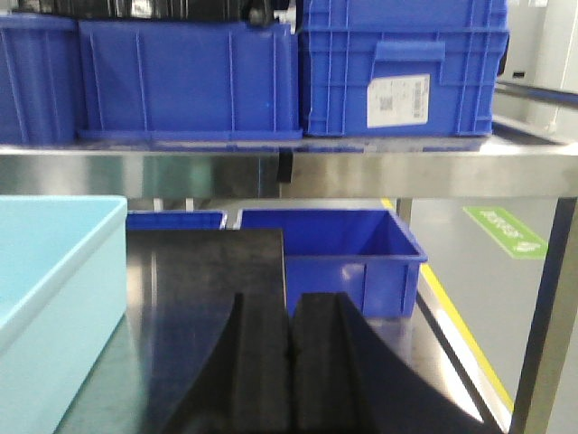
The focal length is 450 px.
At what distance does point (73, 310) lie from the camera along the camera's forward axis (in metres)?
0.294

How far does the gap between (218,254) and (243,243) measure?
0.129 feet

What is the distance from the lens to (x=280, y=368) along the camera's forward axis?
3.37 inches

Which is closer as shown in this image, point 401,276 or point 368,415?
point 368,415

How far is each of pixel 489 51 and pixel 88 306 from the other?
2.109ft

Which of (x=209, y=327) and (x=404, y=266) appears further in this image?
(x=404, y=266)

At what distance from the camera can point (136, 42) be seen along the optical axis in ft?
2.160

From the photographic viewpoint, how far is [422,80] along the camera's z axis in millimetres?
692

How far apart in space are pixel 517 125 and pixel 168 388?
0.673 m

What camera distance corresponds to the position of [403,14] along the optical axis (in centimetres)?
66.0

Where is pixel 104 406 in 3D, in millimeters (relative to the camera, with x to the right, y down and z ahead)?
(-122, 135, 300)

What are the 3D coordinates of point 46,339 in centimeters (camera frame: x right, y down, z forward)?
(-14.0, 7.9, 26.0)

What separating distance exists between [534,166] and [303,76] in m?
0.356

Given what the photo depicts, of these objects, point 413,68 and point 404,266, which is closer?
point 413,68

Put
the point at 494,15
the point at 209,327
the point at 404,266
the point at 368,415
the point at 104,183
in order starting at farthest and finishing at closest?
the point at 404,266, the point at 494,15, the point at 104,183, the point at 209,327, the point at 368,415

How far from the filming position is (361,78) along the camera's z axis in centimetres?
68.9

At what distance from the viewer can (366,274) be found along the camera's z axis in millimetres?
1024

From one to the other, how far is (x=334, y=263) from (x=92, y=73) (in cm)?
62.3

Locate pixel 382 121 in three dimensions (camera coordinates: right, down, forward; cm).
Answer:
(15.0, -13.0, 71.4)

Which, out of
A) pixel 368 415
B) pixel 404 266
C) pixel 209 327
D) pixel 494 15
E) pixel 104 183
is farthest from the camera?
pixel 404 266

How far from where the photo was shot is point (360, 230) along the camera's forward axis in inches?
50.24

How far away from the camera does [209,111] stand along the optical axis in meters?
0.702

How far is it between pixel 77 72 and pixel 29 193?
0.216 metres
